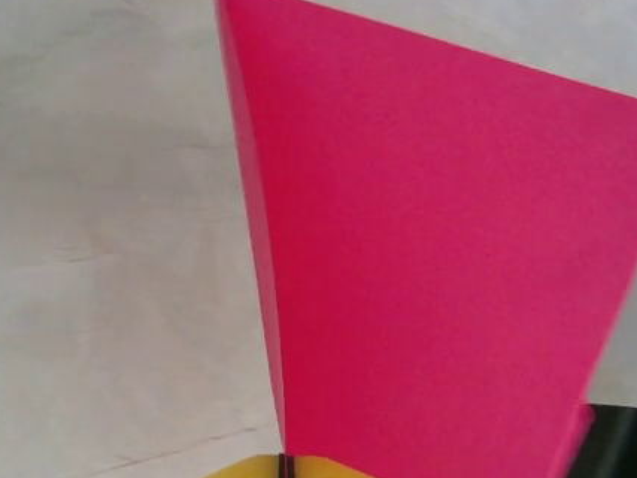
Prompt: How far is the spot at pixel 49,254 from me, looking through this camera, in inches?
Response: 8.5 inches.

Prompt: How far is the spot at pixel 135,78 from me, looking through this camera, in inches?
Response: 9.4 inches.

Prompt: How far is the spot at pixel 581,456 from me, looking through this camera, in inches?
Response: 7.4 inches.

